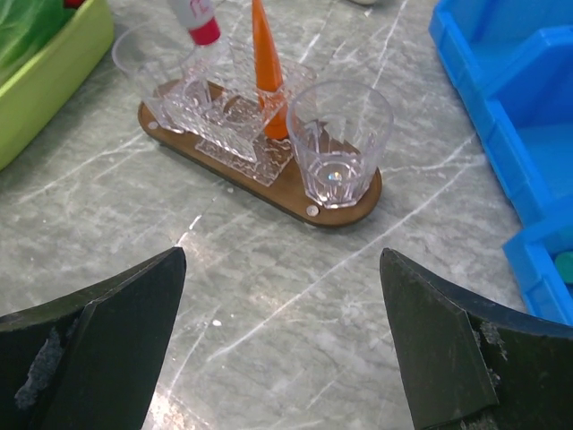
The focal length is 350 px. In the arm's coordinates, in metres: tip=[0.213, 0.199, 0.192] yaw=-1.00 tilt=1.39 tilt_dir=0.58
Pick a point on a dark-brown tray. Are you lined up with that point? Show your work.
Dark-brown tray: pixel (357, 209)
Going straight down, the gripper lands at: (308, 337)
Gap right in the image ≈ 0.051 m
Gap up in the image ≈ 0.112 m
Image right, in the arm's axes = (cos(yaw), sin(yaw)) = (cos(-1.00), sin(-1.00)) = (0.540, -0.841)
Image up, in the arm's axes = (-sin(yaw), cos(yaw)) = (0.841, 0.540)
Move = gap right * image right + gap up * image up = 0.051 * (0.540, -0.841) + 0.112 * (0.841, 0.540) = (0.122, 0.018) m
Goal = tip + move = (0.213, 0.199) + (0.122, 0.018) = (0.335, 0.217) m
Distance to move = sqrt(0.122^2 + 0.018^2) = 0.123 m
Lined up (within 0.02 m)? 0.123 >= 0.02, so no
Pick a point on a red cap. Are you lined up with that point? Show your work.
Red cap: pixel (206, 33)
Going straight down, the gripper lands at: (308, 337)
Gap right in the image ≈ -0.073 m
Gap up in the image ≈ 0.223 m
Image right, in the arm's axes = (cos(yaw), sin(yaw)) = (cos(-1.00), sin(-1.00)) = (0.540, -0.841)
Image up, in the arm's axes = (-sin(yaw), cos(yaw)) = (0.841, 0.540)
Move = gap right * image right + gap up * image up = -0.073 * (0.540, -0.841) + 0.223 * (0.841, 0.540) = (0.148, 0.182) m
Goal = tip + move = (0.213, 0.199) + (0.148, 0.182) = (0.361, 0.381) m
Distance to move = sqrt(0.148^2 + 0.182^2) = 0.235 m
Lined up (within 0.02 m)? 0.235 >= 0.02, so no
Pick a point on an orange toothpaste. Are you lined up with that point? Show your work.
Orange toothpaste: pixel (266, 57)
Going straight down, the gripper lands at: (308, 337)
Gap right in the image ≈ -0.022 m
Gap up in the image ≈ 0.192 m
Image right, in the arm's axes = (cos(yaw), sin(yaw)) = (cos(-1.00), sin(-1.00)) = (0.540, -0.841)
Image up, in the arm's axes = (-sin(yaw), cos(yaw)) = (0.841, 0.540)
Move = gap right * image right + gap up * image up = -0.022 * (0.540, -0.841) + 0.192 * (0.841, 0.540) = (0.150, 0.122) m
Goal = tip + move = (0.213, 0.199) + (0.150, 0.122) = (0.363, 0.321) m
Distance to move = sqrt(0.150^2 + 0.122^2) = 0.193 m
Lined up (within 0.02 m)? 0.193 >= 0.02, so no
